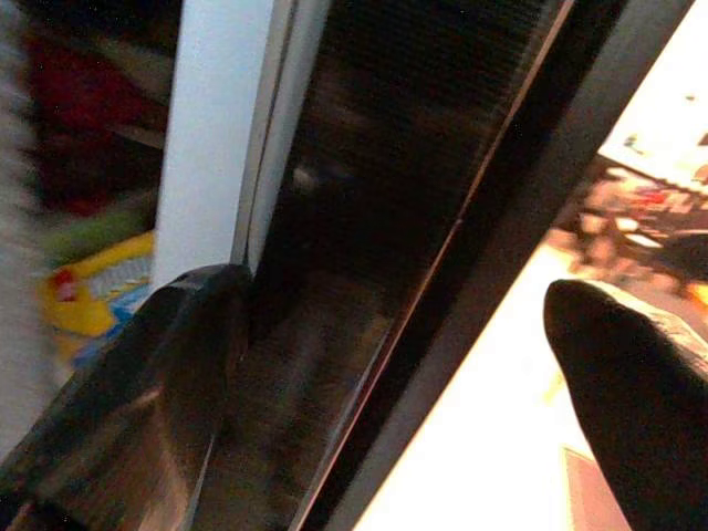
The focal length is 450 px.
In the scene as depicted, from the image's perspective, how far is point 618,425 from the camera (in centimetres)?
7.3

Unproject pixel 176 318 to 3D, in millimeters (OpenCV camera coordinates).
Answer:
(-25, 8, 64)

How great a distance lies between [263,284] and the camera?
0.082 m

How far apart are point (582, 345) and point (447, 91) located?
5.5 centimetres

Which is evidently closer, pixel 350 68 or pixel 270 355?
pixel 350 68

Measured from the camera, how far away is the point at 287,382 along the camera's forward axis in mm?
93

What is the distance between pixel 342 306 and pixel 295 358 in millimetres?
16

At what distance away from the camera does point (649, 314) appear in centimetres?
7.5

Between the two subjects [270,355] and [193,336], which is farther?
[270,355]

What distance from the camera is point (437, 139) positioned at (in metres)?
0.064

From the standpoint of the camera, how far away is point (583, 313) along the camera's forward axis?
0.086m

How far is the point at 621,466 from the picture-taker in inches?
2.87

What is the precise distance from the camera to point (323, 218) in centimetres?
7.3

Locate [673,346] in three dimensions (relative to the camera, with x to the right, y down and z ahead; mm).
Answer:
(48, 13, 67)

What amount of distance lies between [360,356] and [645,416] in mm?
48

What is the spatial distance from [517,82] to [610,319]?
1.79 inches

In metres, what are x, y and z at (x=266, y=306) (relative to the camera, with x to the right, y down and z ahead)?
(-0.017, 0.009, 0.084)

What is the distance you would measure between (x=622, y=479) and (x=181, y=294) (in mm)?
76

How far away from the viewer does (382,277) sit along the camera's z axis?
0.253 feet
